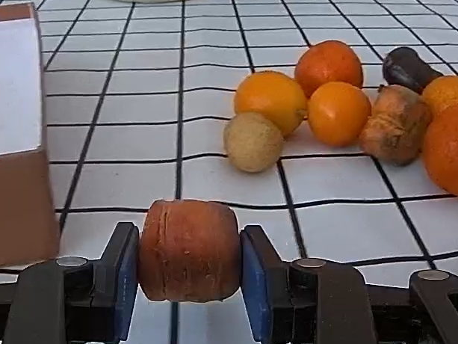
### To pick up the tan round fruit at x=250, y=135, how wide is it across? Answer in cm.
About 2.6 centimeters

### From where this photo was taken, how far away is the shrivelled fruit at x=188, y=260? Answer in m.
About 0.137 meters

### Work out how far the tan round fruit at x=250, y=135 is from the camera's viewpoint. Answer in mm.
About 243 millimeters

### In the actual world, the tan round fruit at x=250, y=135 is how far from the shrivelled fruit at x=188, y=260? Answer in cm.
About 11.2 centimeters

